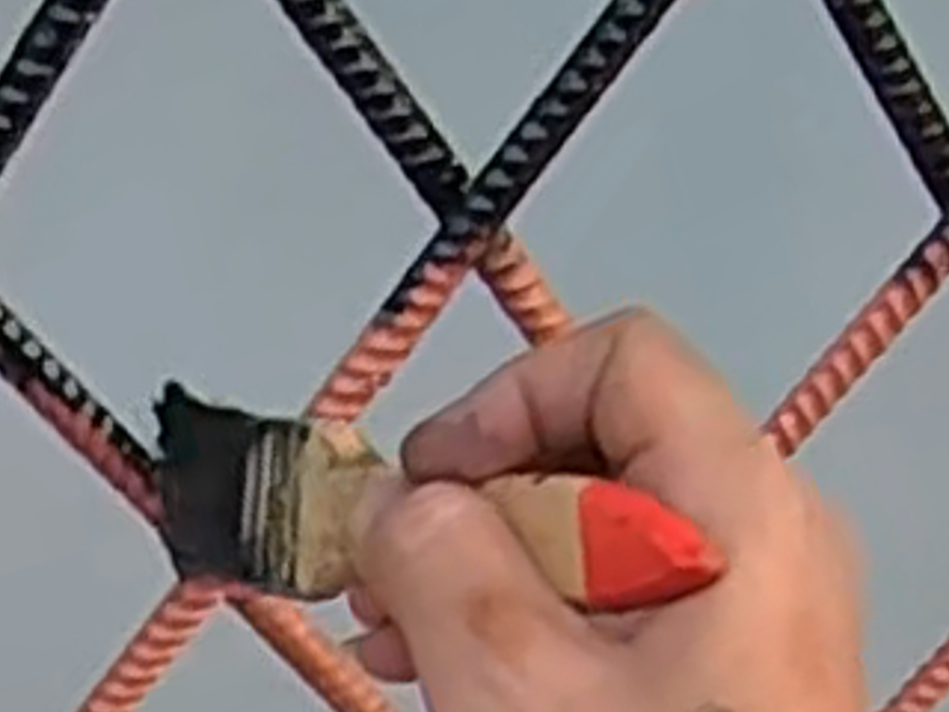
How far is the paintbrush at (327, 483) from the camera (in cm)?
35.8
